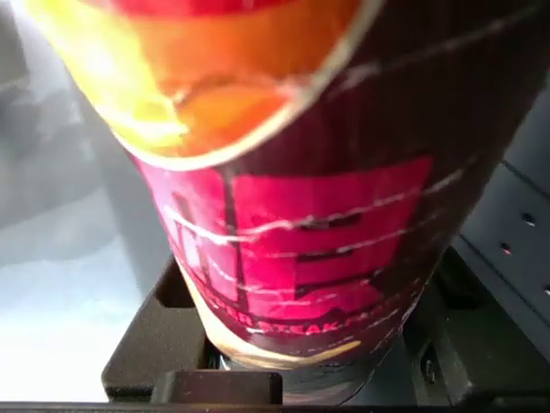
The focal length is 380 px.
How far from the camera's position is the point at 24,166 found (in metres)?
0.259

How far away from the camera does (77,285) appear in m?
0.206

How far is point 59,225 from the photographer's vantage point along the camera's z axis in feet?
0.752

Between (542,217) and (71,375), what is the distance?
0.219 meters

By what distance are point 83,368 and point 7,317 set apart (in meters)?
0.056

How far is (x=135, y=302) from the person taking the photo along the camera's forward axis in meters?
0.197

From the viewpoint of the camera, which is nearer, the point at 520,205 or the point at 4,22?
the point at 520,205

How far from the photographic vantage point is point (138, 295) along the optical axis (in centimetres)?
20.0

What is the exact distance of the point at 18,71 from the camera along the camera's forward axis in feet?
1.057

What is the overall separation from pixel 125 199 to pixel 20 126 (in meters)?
0.121

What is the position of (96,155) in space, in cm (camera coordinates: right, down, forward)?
(-12.3, -3.5, 26.1)

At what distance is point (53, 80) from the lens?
0.312 metres

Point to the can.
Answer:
[295, 230]

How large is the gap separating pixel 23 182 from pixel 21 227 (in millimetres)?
37

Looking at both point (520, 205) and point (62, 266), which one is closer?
point (520, 205)

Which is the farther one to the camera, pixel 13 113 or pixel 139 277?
pixel 13 113

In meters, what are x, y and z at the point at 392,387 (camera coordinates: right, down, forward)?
(0.053, 0.081, 0.167)

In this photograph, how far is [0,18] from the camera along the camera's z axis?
37.4 cm
